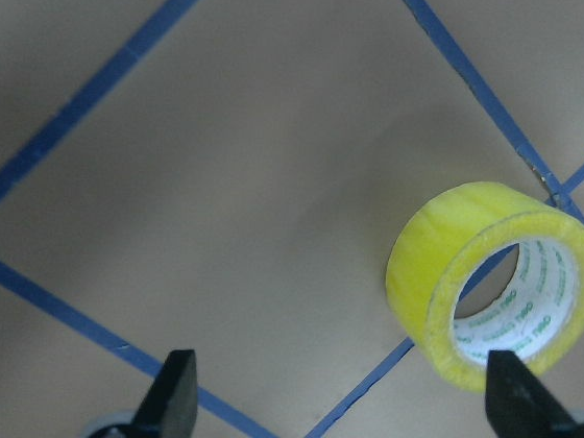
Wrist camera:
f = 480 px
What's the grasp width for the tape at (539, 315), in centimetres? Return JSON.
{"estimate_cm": 11.8}
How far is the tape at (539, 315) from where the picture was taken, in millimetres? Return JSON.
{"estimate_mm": 287}
